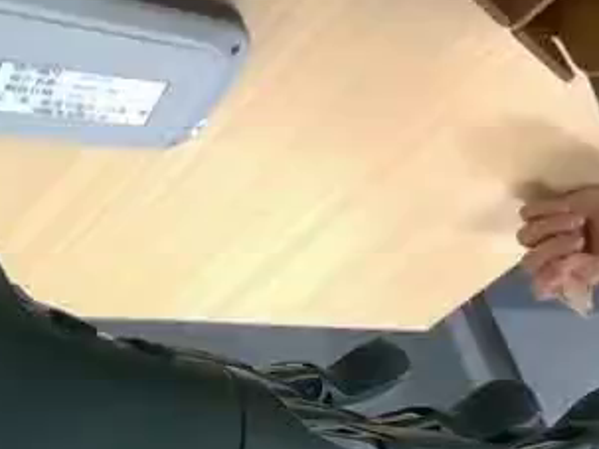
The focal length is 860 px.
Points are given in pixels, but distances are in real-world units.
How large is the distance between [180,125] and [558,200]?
351 millimetres

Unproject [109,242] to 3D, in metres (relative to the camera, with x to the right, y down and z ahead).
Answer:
(-0.101, 0.009, 0.516)

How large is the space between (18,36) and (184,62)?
0.063m

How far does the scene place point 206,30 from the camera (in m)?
0.368

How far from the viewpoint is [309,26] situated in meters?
0.413

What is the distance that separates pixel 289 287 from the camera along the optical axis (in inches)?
25.92

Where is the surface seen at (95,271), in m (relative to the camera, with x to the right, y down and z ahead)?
(-0.114, 0.027, 0.541)

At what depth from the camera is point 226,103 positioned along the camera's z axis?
1.449ft

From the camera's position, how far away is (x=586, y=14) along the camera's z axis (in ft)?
0.902

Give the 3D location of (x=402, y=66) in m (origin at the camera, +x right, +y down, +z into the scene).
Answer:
(0.056, -0.086, 0.461)

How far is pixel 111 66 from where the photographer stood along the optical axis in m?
0.365

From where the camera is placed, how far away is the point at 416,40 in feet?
1.461

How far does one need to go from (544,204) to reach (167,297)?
0.283 meters

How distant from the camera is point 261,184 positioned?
0.520 meters

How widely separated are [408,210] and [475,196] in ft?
0.186

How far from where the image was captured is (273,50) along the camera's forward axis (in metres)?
0.420

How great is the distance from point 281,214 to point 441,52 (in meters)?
0.155
